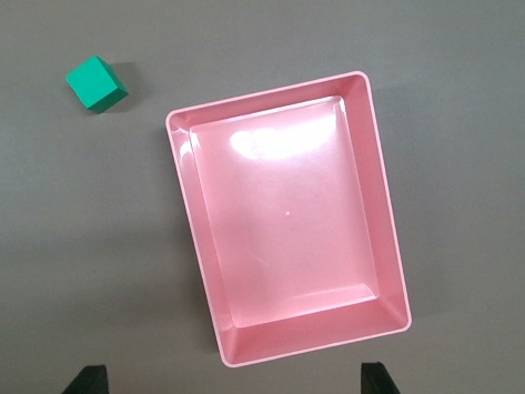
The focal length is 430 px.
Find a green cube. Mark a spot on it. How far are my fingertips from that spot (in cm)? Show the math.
Where the fingertips would meet: at (235, 370), depth ≈ 16.4 cm
Green cube: at (96, 83), depth ≈ 54.1 cm
Ahead = object depth - fingertip depth = 54.1 - 16.4 = 37.7 cm
Right of the fingertips ≈ -20.1 cm
Down from the fingertips ≈ -22.4 cm
Straight-line distance = √(ahead² + right² + down²) = √(37.7² + (-20.1)² + (-22.4)²) = 48.2 cm
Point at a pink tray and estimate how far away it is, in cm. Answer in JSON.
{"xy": [197, 201], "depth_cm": 57.5}
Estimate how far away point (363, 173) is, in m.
0.58
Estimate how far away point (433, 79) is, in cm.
59.0
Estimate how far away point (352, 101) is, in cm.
56.5
